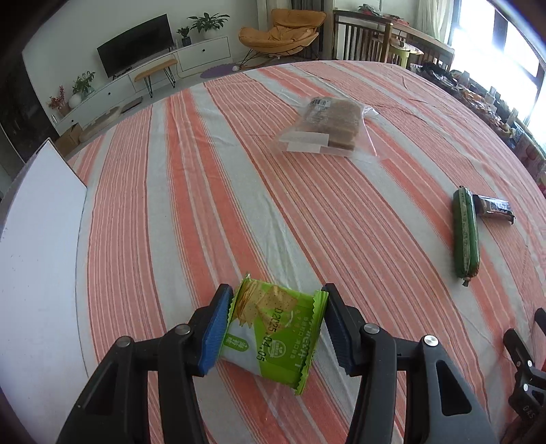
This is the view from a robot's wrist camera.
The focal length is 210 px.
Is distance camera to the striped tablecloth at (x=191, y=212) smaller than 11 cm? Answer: Nope.
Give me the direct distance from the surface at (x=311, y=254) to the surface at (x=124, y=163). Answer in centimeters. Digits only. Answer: 25.5
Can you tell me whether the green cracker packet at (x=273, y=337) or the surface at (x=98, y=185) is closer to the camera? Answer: green cracker packet at (x=273, y=337)
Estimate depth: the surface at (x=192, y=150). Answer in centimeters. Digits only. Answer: 20.4
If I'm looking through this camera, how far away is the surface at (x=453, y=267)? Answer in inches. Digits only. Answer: 4.9
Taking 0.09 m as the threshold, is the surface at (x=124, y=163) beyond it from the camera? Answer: Yep.
